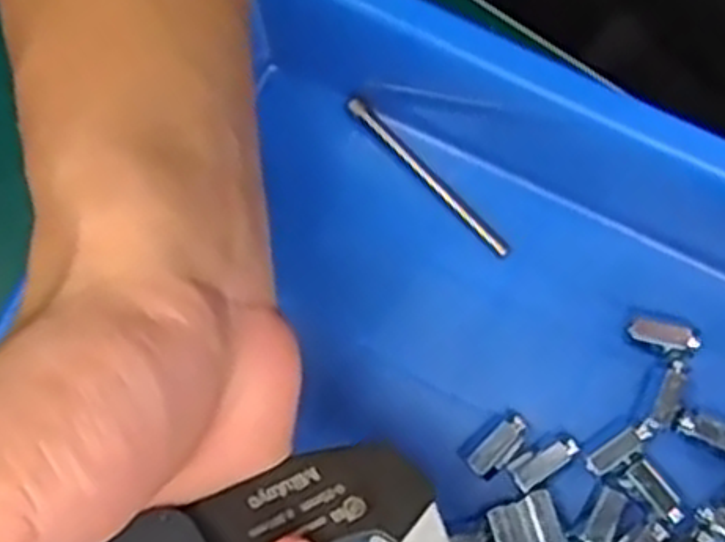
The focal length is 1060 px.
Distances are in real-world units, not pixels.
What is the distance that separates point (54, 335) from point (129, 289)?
1.6cm

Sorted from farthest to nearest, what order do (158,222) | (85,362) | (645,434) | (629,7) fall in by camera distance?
(629,7), (645,434), (158,222), (85,362)

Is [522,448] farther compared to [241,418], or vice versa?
[522,448]

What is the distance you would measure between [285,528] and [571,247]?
160 mm

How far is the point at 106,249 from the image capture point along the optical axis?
19.3 cm

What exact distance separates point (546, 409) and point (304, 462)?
12.4 centimetres

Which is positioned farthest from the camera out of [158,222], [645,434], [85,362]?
[645,434]

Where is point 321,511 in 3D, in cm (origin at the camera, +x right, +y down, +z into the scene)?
(-0.9, 5.1, 22.2)

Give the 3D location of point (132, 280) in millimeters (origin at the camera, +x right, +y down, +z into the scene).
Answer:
(-41, 2, 191)

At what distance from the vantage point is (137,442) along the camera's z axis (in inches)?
6.93

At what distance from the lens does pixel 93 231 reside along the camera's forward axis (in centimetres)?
19.5

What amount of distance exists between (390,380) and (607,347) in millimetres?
70

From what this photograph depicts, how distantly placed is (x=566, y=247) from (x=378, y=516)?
0.15 meters

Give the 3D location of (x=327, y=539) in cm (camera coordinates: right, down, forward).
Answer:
(-0.7, 5.6, 21.9)

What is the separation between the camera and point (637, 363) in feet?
1.08

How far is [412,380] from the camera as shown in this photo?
1.097 feet

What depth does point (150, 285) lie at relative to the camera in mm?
192

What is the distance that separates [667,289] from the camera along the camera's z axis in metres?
0.34

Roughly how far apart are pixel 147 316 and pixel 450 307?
0.17 meters

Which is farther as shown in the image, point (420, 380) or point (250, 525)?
point (420, 380)

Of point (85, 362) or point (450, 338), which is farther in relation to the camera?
point (450, 338)

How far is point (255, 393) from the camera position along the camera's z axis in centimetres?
21.1

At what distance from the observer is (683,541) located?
310 millimetres
